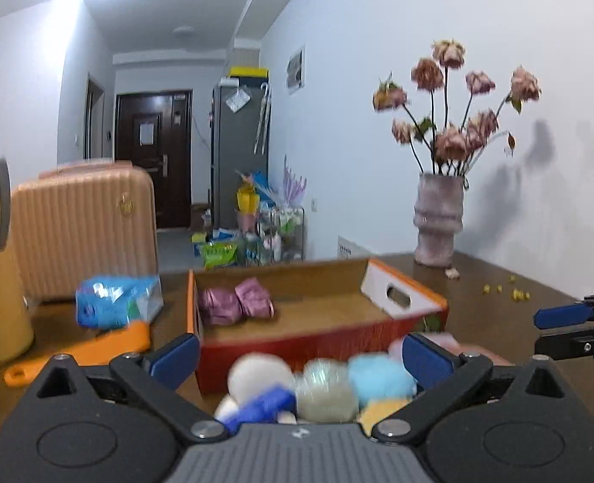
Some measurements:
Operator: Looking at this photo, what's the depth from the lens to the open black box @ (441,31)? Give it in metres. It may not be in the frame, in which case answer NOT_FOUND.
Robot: NOT_FOUND
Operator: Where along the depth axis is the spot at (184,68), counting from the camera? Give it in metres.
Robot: Somewhere near 4.07 m.
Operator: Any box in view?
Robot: yes
